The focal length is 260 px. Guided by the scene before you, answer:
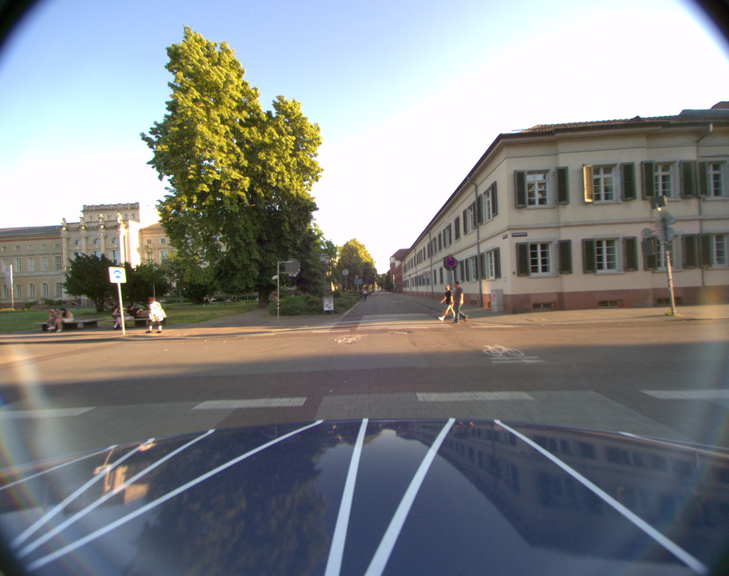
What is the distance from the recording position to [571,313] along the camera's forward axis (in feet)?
39.0

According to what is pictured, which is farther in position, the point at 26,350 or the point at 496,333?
the point at 26,350

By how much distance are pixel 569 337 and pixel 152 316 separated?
15972 mm

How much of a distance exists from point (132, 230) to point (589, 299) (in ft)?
262

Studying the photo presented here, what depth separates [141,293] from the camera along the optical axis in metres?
23.7

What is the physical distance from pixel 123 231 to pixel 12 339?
60.6 m

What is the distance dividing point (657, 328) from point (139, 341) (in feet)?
62.7

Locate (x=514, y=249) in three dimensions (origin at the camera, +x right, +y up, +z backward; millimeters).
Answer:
(7167, 1980, -12335)

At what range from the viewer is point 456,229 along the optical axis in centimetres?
2048

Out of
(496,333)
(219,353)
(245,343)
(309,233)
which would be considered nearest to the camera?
(219,353)

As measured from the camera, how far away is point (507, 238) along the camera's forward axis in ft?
41.1

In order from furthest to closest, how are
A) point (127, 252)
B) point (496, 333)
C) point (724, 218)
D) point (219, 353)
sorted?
point (127, 252) > point (724, 218) > point (496, 333) > point (219, 353)

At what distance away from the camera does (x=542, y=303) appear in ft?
40.3

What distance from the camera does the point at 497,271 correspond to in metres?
13.5

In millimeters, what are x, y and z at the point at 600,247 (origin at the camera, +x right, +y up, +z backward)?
(13191, 2413, -14389)

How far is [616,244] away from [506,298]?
560 centimetres

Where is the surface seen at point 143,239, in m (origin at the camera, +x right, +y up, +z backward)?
(-52.58, 12.08, -60.60)

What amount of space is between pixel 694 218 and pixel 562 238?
19.9 feet

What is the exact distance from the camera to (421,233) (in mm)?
33077

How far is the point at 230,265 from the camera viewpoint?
840 inches

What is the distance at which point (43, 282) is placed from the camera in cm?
6143

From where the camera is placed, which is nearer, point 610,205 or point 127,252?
point 610,205

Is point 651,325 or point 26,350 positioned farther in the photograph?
point 26,350
